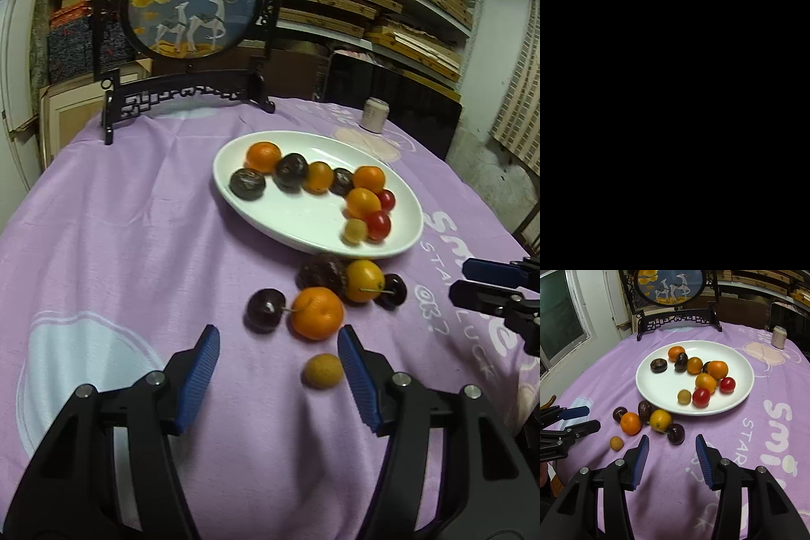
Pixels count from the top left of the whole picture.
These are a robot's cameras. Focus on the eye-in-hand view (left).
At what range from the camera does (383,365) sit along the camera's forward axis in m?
0.09

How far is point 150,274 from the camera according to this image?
19.5 centimetres

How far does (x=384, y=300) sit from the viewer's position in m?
0.21

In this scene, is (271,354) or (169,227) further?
(169,227)

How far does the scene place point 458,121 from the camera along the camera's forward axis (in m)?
1.16

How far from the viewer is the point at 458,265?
269 millimetres

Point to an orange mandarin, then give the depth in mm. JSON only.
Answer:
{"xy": [316, 313], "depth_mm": 168}

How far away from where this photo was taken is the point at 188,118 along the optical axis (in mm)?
448

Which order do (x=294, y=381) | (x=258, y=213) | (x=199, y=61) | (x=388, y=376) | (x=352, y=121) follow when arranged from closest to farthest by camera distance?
(x=388, y=376) → (x=294, y=381) → (x=258, y=213) → (x=199, y=61) → (x=352, y=121)

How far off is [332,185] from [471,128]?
1.69 meters

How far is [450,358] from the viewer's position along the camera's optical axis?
0.18 metres

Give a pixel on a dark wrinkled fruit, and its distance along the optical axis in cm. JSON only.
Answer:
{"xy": [322, 272], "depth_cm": 19.0}

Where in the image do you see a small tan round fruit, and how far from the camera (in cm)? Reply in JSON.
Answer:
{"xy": [322, 370], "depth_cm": 15.1}

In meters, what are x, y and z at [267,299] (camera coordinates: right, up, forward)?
(-0.002, -0.020, 0.173)

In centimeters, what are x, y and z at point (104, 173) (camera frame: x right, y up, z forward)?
(-23.5, 13.4, 28.7)

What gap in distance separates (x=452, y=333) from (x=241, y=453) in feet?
0.72

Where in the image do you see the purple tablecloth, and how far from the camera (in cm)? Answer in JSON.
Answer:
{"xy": [111, 232], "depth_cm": 21.8}

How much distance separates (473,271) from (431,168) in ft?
1.40

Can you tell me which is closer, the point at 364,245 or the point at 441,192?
the point at 364,245

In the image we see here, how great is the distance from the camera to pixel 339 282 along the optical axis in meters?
0.18

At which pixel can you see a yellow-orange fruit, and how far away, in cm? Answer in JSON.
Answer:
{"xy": [365, 280], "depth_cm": 19.1}

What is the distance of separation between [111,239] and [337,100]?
1.29 metres
